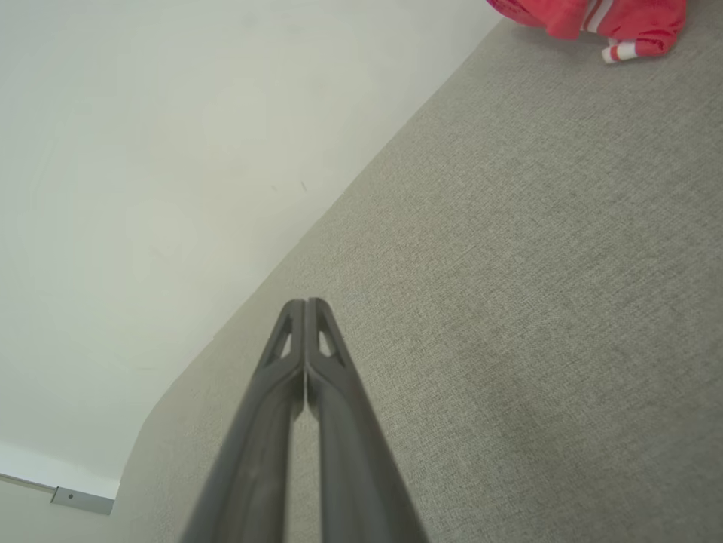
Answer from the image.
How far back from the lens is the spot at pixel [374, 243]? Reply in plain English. Measured from the camera, the spot at pixel [374, 243] is 34.5 cm away.
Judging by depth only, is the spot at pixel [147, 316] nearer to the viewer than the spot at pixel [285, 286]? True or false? False.
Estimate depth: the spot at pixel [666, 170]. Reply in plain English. The range from the camera to the spot at pixel [666, 170] is 18.2 cm.
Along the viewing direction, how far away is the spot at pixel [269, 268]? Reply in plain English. The spot at pixel [269, 268] is at a depth of 66.8 cm.
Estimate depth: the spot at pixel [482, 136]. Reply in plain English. The camera is separated from the spot at pixel [482, 136] by 31.1 cm.
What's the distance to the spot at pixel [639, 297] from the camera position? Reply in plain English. The z-distance from the camera to the spot at pixel [639, 297] is 16.1 cm.
